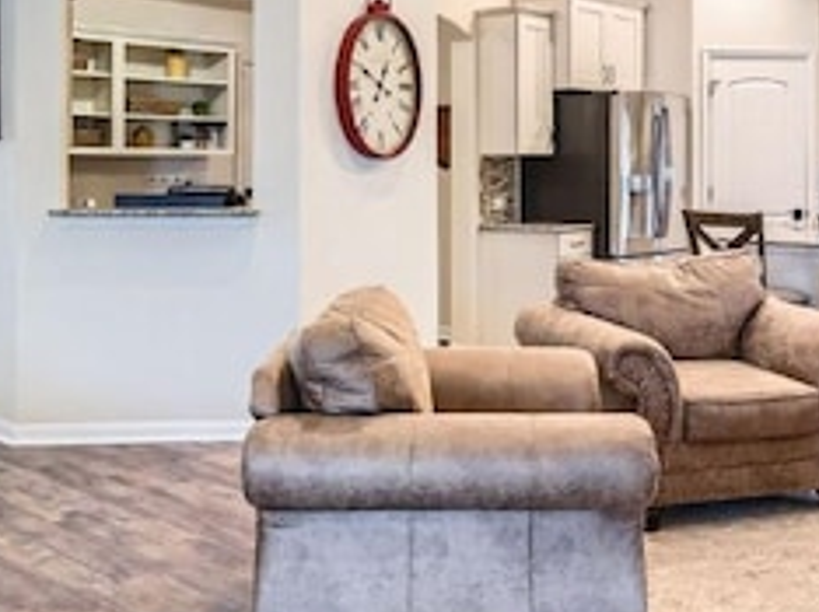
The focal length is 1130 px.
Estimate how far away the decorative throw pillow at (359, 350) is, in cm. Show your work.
Edges: (286, 350), (424, 350)
True size ≈ 31.7 cm
Size in the image = 424 - 286 = 138 px
Distance = focal length × true size / size in the image = 1130 × 31.7 / 138 = 259.6 cm
